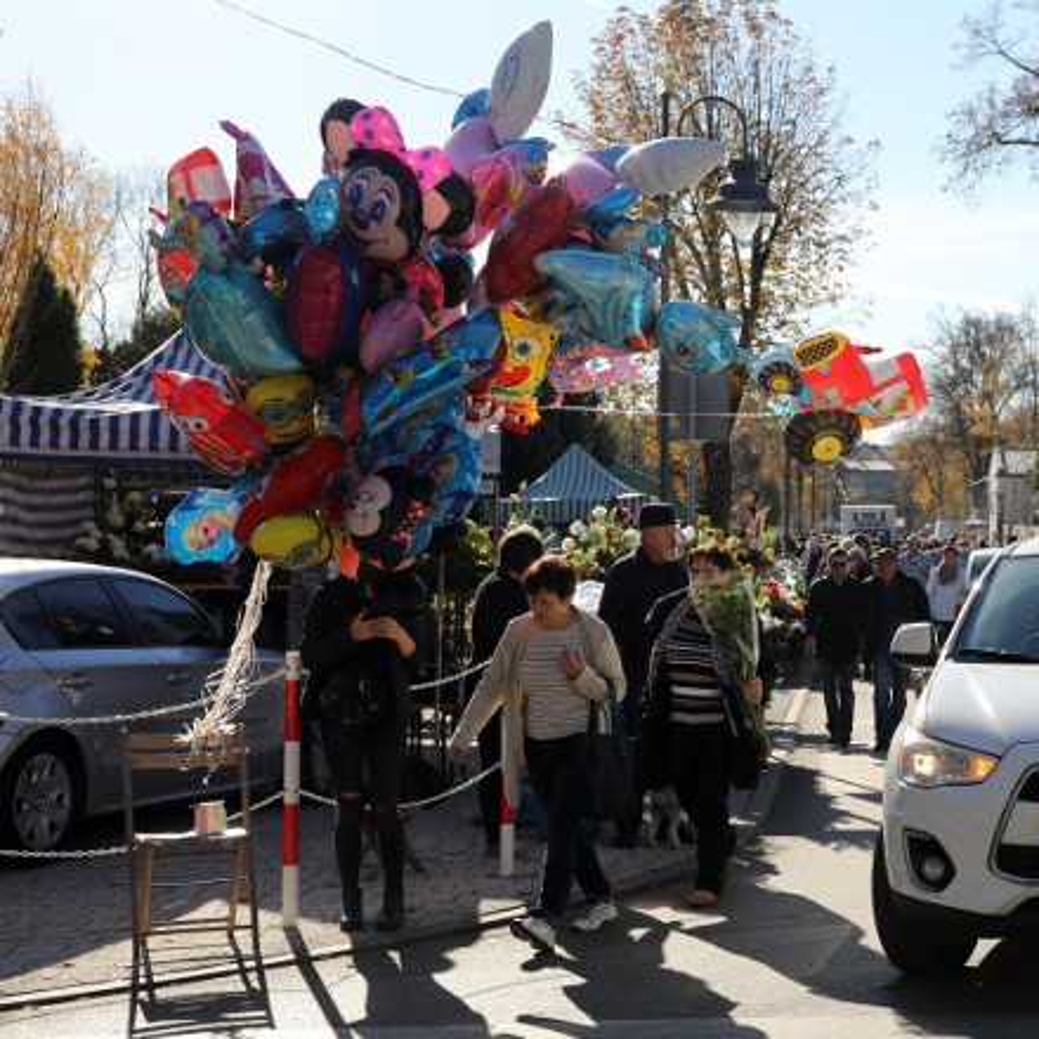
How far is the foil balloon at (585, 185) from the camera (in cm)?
1071.1
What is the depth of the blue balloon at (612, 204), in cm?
1075.8
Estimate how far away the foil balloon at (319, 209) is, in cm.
942.2
